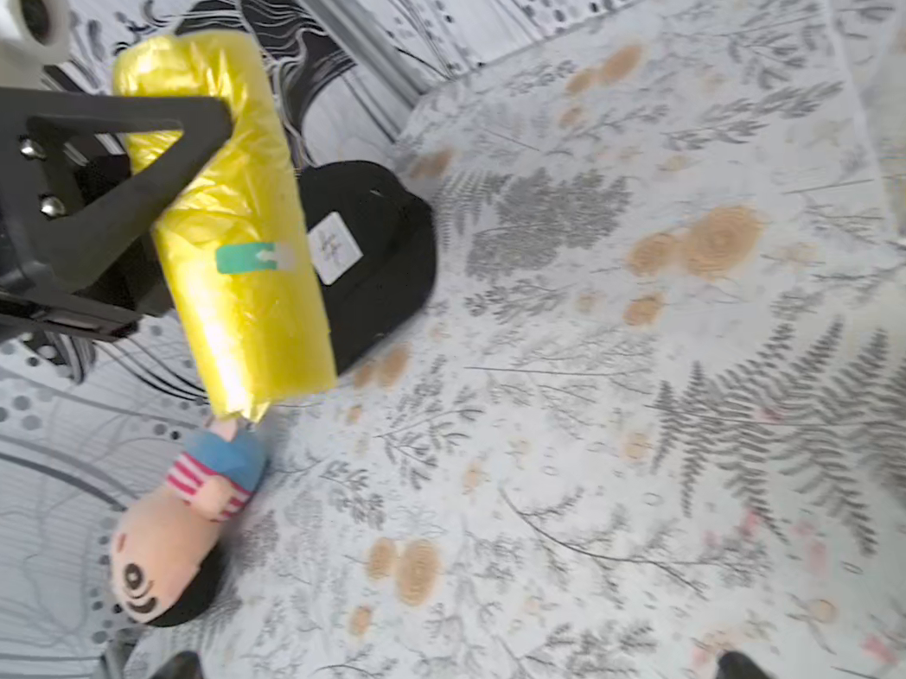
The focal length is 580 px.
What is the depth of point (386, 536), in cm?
41.4
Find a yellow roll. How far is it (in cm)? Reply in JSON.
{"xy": [232, 246], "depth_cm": 20.6}
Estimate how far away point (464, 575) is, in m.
0.350
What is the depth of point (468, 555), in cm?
35.5
